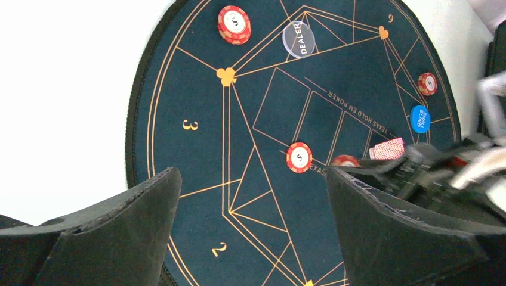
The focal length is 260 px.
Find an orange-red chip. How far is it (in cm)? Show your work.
Position in the image: (299, 155)
Opposite edges: (299, 142), (299, 172)
Apparent span = 172 - 142 = 30 px
True span ~ 3.9 cm
Depth = focal length * true span / apparent span = 260 * 3.9 / 30 = 33.8 cm
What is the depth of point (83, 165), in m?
0.239
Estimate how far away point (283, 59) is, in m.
0.339
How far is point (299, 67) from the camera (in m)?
0.350
